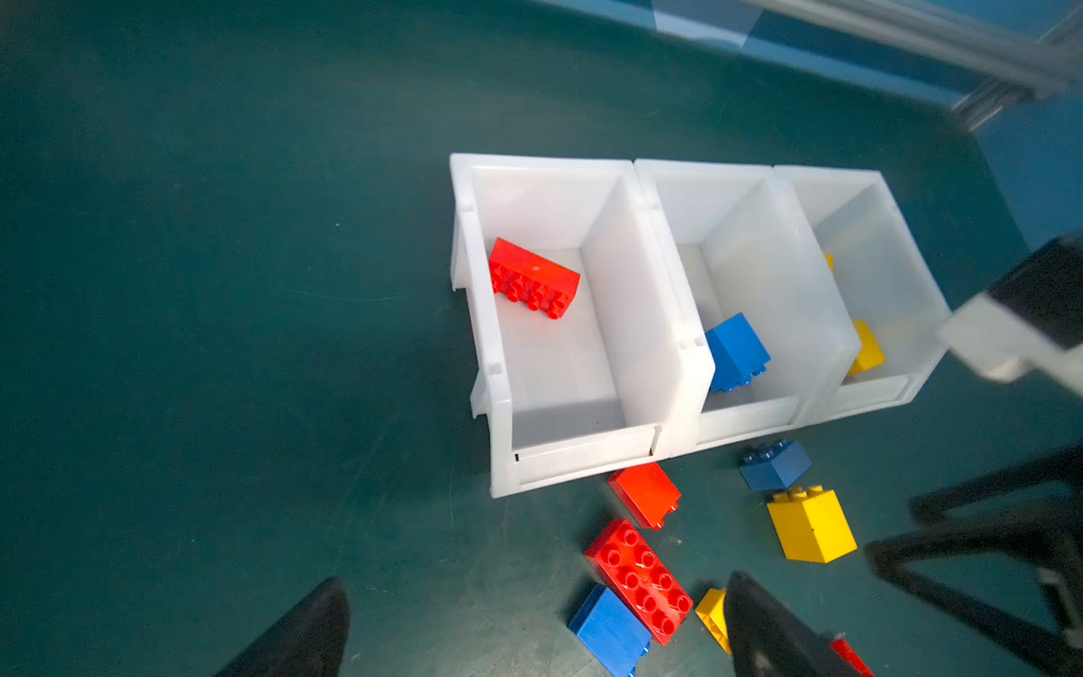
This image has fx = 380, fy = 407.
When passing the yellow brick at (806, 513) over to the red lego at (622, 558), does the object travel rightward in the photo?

no

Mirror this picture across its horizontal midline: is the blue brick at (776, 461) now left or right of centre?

right

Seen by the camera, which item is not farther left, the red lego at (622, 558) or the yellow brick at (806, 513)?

the yellow brick

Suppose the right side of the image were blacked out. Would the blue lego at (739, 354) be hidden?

yes

